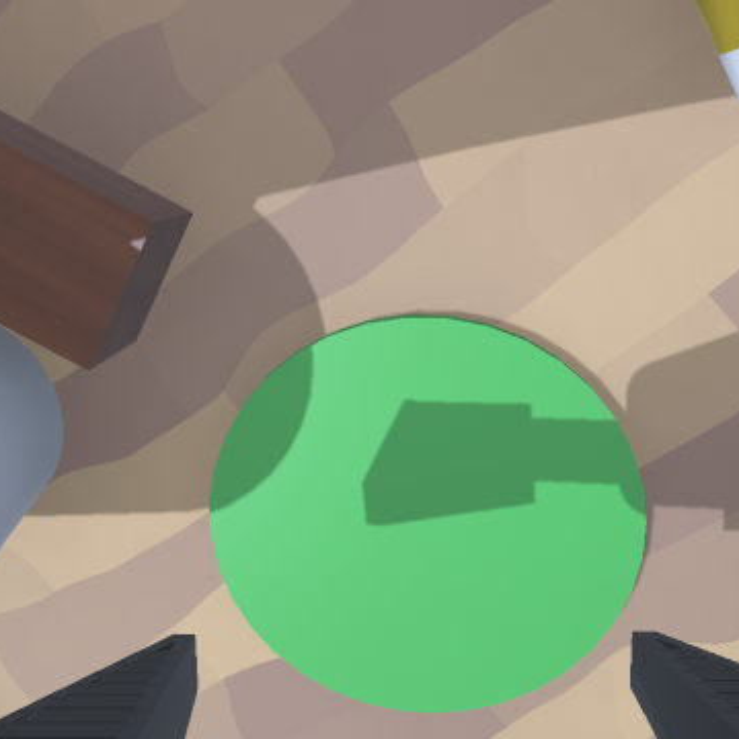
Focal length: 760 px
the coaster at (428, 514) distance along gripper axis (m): 0.043
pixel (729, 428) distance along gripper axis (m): 0.039
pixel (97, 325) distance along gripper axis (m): 0.021
